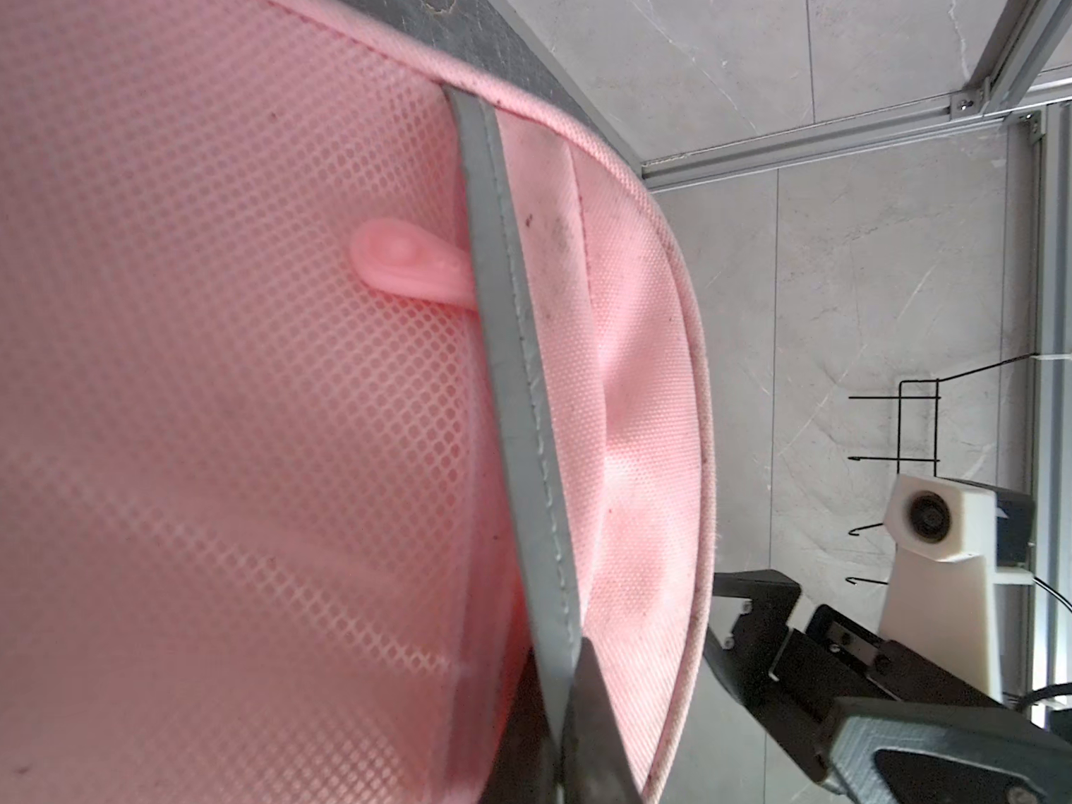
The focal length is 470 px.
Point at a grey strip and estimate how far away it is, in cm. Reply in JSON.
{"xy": [494, 236], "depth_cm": 7.8}
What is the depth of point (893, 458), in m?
0.627
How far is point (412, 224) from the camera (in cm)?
8.2
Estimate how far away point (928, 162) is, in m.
0.605
